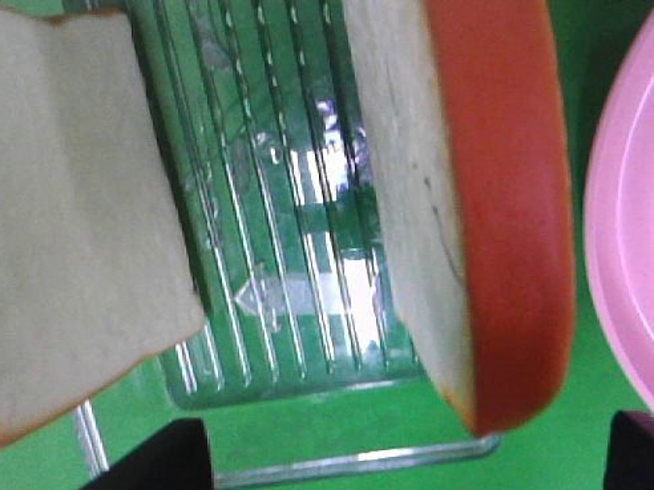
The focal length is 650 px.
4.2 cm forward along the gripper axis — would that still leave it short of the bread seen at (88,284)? Yes.
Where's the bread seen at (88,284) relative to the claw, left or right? Left.
